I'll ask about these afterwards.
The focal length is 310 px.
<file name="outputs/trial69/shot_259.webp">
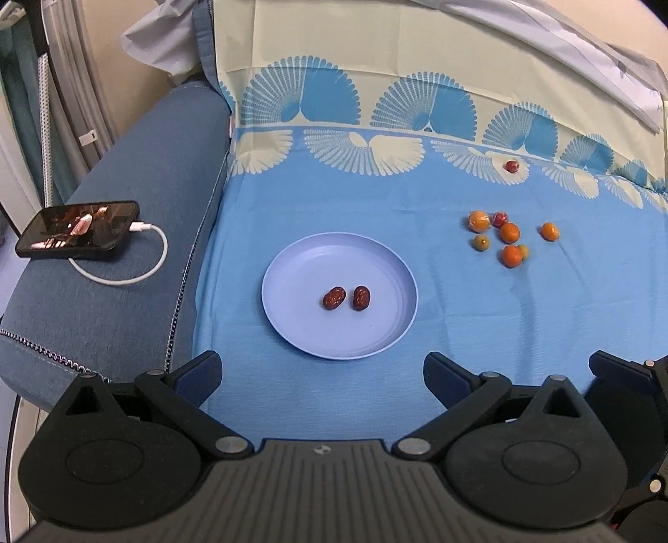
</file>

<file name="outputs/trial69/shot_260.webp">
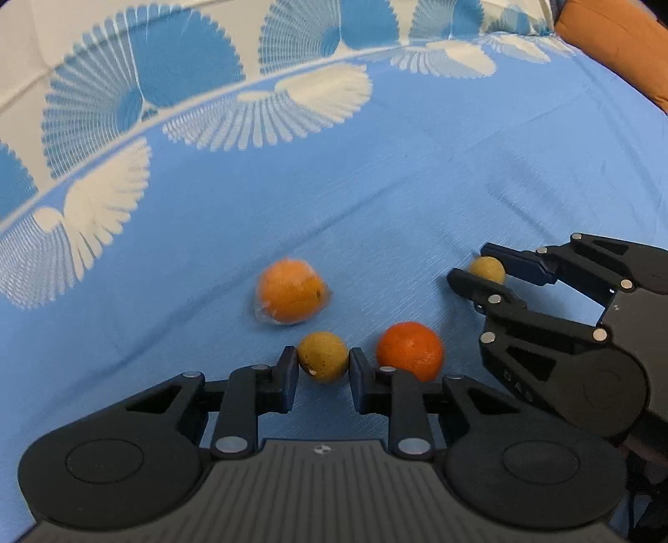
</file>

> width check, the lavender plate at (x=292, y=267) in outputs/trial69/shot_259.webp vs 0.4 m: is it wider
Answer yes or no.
no
